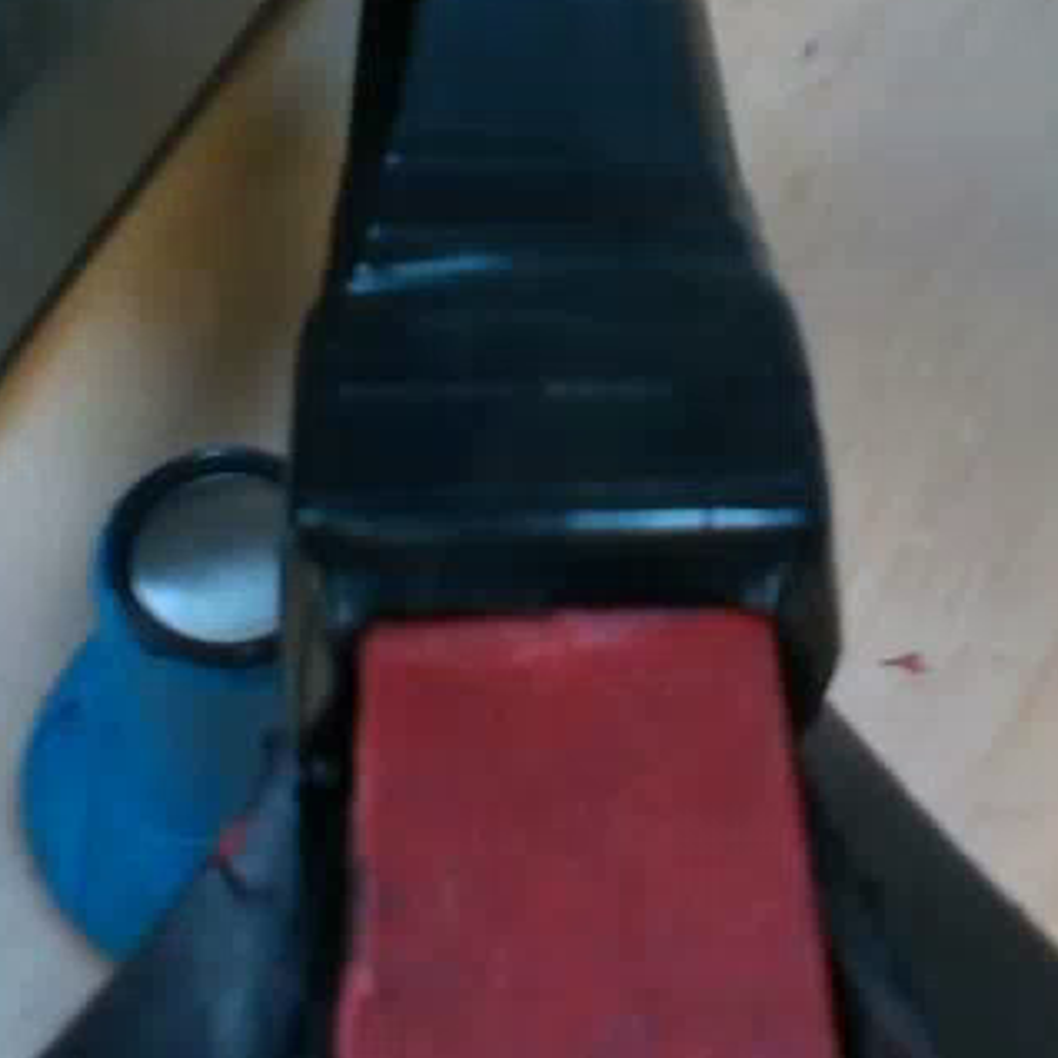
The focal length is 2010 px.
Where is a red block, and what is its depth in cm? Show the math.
Position in the image: (587, 966)
Opposite edges: (357, 893), (813, 893)
Apparent span = 813 - 357 = 456 px
True span ≈ 1.9 cm
Distance = focal length × true span / apparent span = 2010 × 1.9 / 456 = 8.4 cm
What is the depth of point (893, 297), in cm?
29.6
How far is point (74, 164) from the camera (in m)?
0.253
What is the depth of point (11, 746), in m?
0.251
